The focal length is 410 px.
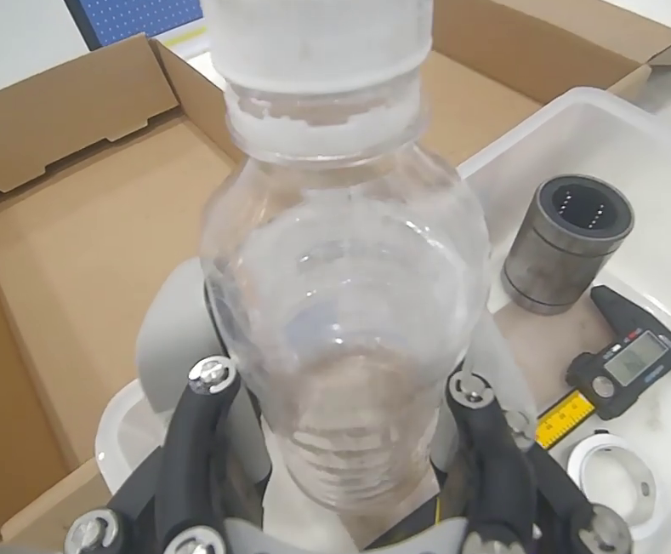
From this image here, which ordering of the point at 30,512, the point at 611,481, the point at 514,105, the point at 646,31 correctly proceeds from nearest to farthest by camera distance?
1. the point at 30,512
2. the point at 611,481
3. the point at 514,105
4. the point at 646,31

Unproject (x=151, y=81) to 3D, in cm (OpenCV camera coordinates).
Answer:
(-16.5, -17.5, 36.5)

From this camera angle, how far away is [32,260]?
0.988 ft

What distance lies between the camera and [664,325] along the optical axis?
0.763 feet

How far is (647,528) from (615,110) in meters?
0.216

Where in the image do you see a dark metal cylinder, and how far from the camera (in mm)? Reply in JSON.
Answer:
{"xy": [567, 242], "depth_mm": 203}

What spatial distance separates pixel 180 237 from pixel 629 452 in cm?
31.0

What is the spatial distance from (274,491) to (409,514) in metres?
0.068

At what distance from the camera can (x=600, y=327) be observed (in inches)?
9.67

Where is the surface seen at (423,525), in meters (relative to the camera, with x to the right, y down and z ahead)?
(0.041, 0.116, 0.185)

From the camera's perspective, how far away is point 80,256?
30.1 centimetres

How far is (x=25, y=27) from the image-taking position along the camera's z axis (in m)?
1.740

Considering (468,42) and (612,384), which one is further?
(468,42)

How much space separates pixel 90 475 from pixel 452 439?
0.141 m

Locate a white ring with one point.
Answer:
[616, 479]

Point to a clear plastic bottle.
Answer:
(338, 294)

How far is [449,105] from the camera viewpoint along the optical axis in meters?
0.385

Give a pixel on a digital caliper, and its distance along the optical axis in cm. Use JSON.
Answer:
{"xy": [631, 370], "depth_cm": 21.3}

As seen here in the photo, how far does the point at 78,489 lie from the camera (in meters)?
0.150

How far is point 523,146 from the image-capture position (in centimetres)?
21.3

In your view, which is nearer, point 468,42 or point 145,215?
point 145,215
